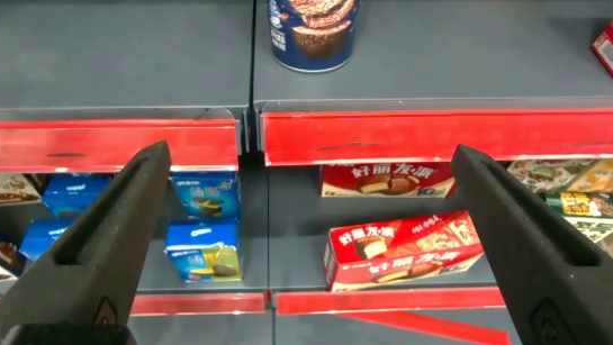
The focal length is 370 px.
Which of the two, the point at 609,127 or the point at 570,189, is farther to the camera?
the point at 570,189

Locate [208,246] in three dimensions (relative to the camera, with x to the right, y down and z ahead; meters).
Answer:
(-0.125, 0.095, 0.464)

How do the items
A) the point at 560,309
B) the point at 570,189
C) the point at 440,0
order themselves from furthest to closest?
1. the point at 570,189
2. the point at 440,0
3. the point at 560,309

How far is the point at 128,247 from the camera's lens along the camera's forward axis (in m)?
0.089

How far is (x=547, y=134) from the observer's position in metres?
0.278

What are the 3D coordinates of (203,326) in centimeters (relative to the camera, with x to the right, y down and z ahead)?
(-19.0, 28.1, 66.4)

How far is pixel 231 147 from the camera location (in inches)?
10.26

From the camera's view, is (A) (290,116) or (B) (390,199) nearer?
(A) (290,116)

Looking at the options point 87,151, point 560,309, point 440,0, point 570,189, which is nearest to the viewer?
point 560,309

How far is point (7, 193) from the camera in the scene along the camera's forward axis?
551 mm

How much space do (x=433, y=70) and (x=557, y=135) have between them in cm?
10.1

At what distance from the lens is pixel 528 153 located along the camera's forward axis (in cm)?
28.0

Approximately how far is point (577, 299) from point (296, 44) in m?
0.229

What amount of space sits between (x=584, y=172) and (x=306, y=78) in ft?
1.693

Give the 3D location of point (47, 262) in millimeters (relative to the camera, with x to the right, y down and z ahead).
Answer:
(-54, 19, 73)

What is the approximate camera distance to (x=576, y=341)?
2.89 inches

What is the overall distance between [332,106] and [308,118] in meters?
0.020

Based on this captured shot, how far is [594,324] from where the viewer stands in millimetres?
69

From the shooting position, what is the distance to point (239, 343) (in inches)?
26.19

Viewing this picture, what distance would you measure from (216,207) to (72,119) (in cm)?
29.0

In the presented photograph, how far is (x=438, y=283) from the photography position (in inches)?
23.04

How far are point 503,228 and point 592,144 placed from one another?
24.2 centimetres

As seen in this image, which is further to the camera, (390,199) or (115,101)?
(390,199)
